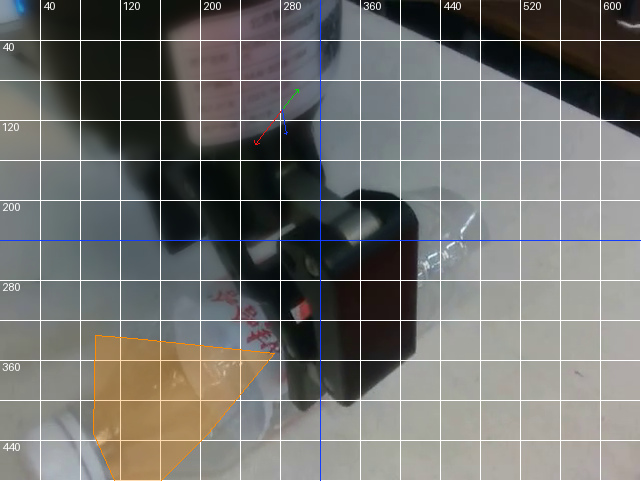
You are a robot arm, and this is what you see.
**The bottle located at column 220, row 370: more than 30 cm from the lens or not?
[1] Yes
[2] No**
2

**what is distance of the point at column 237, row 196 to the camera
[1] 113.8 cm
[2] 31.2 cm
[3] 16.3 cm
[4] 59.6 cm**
3

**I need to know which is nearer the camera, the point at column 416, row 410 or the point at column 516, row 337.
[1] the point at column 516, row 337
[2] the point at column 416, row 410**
2

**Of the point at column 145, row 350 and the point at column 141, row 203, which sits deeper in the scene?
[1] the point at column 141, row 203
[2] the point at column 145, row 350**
1

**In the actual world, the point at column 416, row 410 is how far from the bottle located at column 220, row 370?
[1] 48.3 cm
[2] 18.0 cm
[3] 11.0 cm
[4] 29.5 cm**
3

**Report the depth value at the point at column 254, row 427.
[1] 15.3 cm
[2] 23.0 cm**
2

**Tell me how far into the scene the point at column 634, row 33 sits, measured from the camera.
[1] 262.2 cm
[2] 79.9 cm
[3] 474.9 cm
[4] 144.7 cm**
2

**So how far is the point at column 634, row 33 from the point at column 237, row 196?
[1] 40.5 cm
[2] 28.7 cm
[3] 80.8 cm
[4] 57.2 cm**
3

